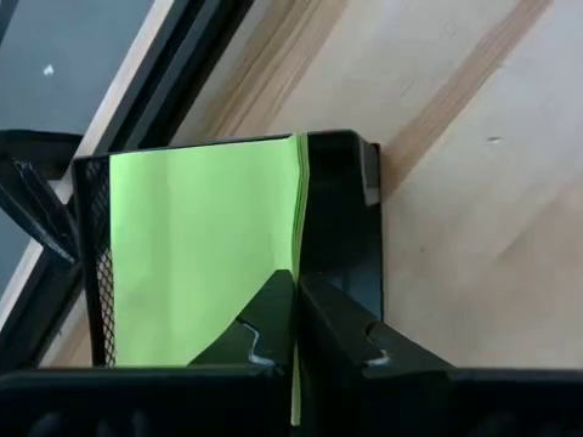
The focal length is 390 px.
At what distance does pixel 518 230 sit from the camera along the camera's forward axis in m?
0.145

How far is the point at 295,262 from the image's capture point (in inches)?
4.37

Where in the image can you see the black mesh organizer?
[358,249]

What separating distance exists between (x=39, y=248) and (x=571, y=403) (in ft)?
0.745

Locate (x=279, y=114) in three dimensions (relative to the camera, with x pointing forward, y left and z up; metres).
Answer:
(0.167, 0.005, 0.044)

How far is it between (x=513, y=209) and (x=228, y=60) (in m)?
0.128

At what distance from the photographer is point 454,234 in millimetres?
151

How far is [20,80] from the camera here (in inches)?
52.75

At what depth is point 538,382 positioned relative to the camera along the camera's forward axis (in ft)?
0.120

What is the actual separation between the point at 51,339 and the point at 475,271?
0.730 feet

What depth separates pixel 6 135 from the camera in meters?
0.189

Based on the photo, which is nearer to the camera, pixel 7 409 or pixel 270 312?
pixel 7 409

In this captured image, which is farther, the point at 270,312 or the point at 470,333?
the point at 470,333

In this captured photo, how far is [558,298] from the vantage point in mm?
143

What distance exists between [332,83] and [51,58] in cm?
149.0

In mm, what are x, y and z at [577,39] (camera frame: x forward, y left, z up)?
(135, -94, 59)

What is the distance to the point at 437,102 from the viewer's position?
149 mm

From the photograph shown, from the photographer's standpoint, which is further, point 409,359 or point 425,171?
point 425,171
